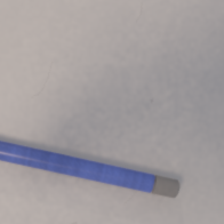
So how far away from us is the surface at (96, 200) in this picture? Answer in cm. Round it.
The surface at (96, 200) sits about 25 cm away.
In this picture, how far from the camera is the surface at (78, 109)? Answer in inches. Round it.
Roughly 10 in.
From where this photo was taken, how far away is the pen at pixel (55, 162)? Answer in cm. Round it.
I'd estimate 24 cm.
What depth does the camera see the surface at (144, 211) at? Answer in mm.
I'd say 254 mm.
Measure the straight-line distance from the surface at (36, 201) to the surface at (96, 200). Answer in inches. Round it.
Around 1 in, point to point.
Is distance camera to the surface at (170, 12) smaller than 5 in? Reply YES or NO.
NO
